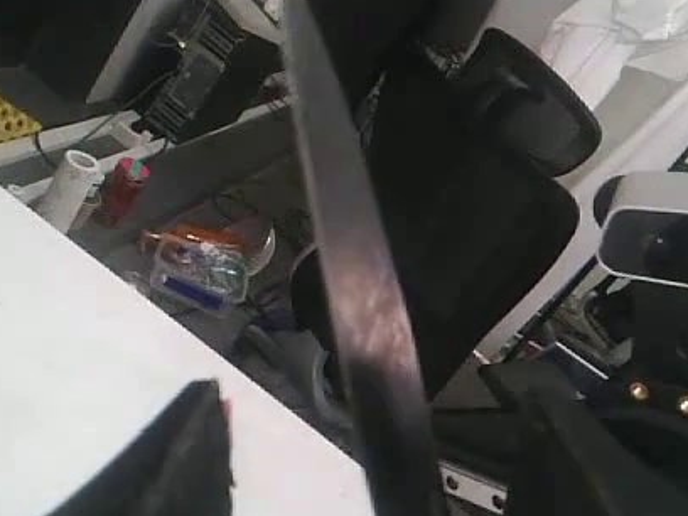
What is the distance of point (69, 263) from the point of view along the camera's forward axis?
0.75m

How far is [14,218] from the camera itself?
758 millimetres

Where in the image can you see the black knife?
[351, 290]

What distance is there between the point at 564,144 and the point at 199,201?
60.03 inches

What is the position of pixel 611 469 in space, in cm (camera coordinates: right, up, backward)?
(2.9, -2.3, -9.1)

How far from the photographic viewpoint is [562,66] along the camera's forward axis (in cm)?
228.9

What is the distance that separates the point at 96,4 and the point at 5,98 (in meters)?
0.41

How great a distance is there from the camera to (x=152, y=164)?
8.780ft

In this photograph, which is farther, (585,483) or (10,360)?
(10,360)

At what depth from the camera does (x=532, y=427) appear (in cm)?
10.6

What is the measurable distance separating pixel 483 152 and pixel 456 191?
8.3 centimetres

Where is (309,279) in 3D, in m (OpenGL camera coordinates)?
(-0.074, -0.045, -1.792)

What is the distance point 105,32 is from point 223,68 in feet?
1.27

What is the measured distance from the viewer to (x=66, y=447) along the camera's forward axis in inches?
22.93

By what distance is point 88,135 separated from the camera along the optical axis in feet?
8.36

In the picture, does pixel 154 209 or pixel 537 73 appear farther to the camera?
pixel 154 209

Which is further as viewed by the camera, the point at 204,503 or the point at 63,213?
the point at 63,213

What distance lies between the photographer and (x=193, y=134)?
9.818 feet
